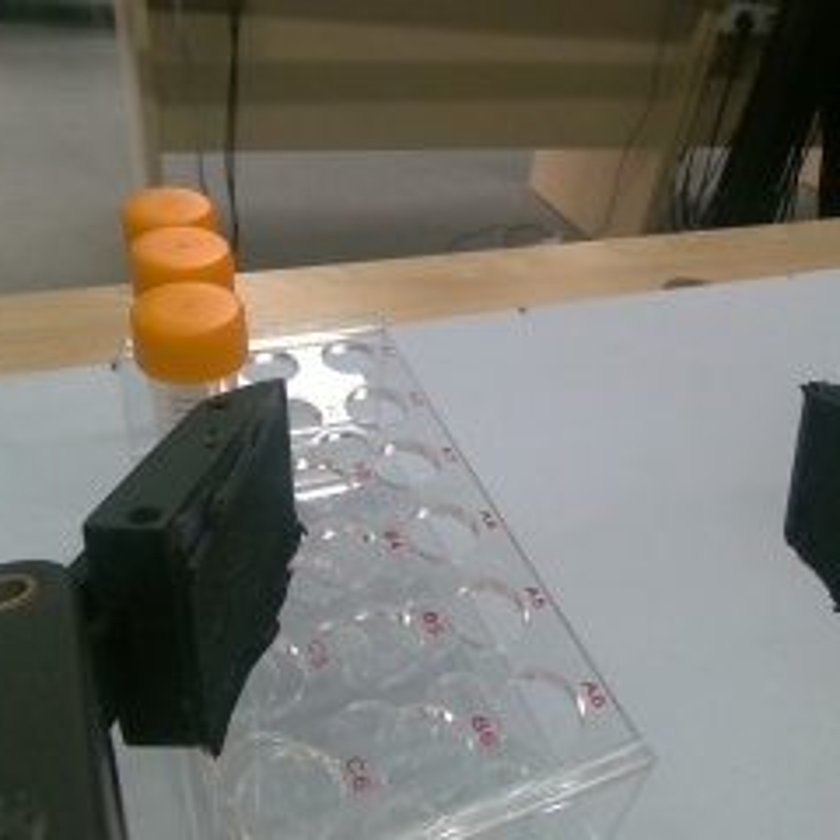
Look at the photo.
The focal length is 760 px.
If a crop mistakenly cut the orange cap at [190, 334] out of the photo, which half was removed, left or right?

left

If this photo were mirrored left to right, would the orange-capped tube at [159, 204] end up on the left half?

no

